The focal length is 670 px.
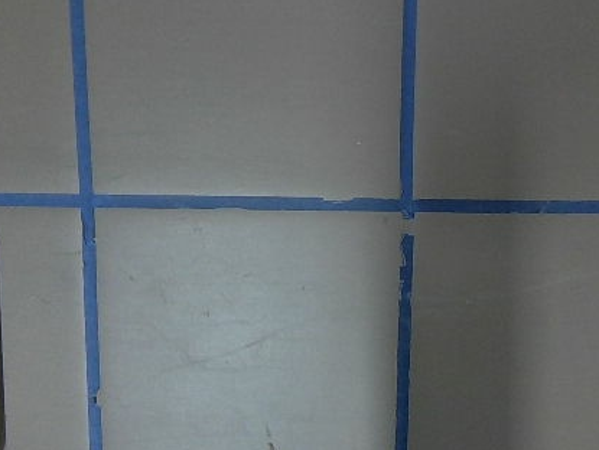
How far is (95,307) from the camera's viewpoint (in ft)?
1.721

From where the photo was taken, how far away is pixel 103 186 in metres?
0.515

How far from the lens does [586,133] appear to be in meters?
0.487

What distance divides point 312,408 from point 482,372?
0.137 m

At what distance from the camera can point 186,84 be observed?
1.649 feet

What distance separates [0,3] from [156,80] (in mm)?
121

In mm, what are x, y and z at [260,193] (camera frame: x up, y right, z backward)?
(23, -29, -507)

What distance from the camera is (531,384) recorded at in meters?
0.509

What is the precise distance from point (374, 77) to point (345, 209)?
0.328ft

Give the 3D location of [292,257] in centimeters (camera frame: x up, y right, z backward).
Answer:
(-2.5, -0.5, -51.1)

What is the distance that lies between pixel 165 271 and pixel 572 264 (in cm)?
31.2

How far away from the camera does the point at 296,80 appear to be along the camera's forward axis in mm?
497

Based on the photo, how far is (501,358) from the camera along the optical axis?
20.01 inches

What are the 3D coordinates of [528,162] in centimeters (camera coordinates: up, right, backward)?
(4.7, 17.2, -49.2)

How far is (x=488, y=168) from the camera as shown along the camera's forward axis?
49.4 centimetres

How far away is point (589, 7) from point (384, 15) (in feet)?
0.491

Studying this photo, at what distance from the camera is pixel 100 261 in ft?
1.708

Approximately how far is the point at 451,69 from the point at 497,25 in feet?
0.150
